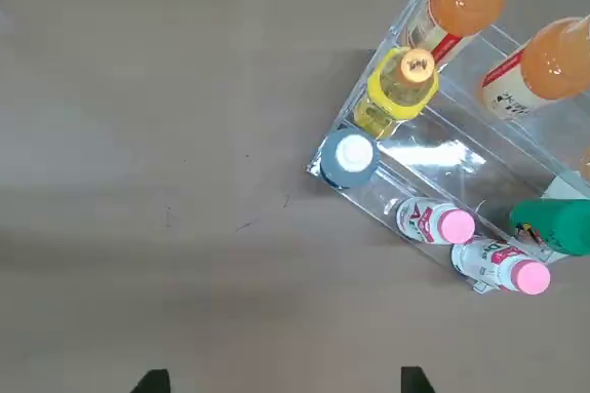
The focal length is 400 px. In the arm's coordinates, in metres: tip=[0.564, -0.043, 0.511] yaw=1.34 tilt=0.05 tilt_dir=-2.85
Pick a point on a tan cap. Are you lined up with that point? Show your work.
Tan cap: pixel (418, 63)
Spot straight below the gripper: (314, 241)
Error right in the image ≈ 0.094 m
Error up in the image ≈ 0.181 m
Image right, in the arm's axes = (cos(yaw), sin(yaw)) = (cos(1.34), sin(1.34)) = (0.229, 0.973)
Image up, in the arm's axes = (-sin(yaw), cos(yaw)) = (-0.973, 0.229)
Move = error right × image right + error up × image up = 0.094 × (0.229, 0.973) + 0.181 × (-0.973, 0.229) = (-0.155, 0.133) m
Target = tip + move = (0.564, -0.043) + (-0.155, 0.133) = (0.409, 0.090) m
Distance to move = √((-0.155)² + 0.133²) = 0.204 m
Lined up (within 0.02 m)? 0.204 ≥ 0.02, so no
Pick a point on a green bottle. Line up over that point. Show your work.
Green bottle: pixel (575, 227)
Spot straight below the gripper: (314, 241)
Error right in the image ≈ 0.286 m
Error up in the image ≈ 0.037 m
Image right, in the arm's axes = (cos(yaw), sin(yaw)) = (cos(1.34), sin(1.34)) = (0.229, 0.973)
Image up, in the arm's axes = (-sin(yaw), cos(yaw)) = (-0.973, 0.229)
Move = error right × image right + error up × image up = 0.286 × (0.229, 0.973) + 0.037 × (-0.973, 0.229) = (0.029, 0.287) m
Target = tip + move = (0.564, -0.043) + (0.029, 0.287) = (0.593, 0.244) m
Distance to move = √(0.029² + 0.287²) = 0.288 m
Lined up to begin with (within 0.02 m)? 0.288 ≥ 0.02, so no
